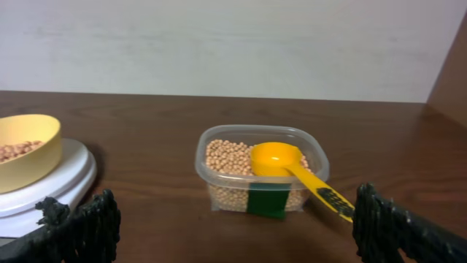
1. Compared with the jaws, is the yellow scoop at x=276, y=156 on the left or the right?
Right.
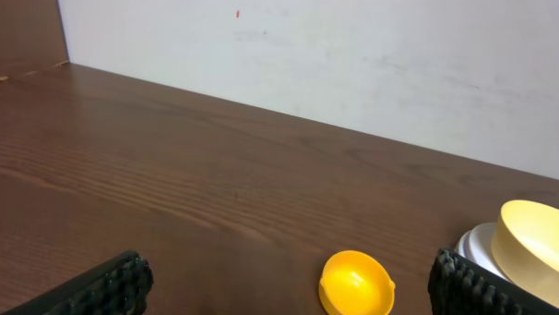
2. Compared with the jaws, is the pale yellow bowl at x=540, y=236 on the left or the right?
Right.
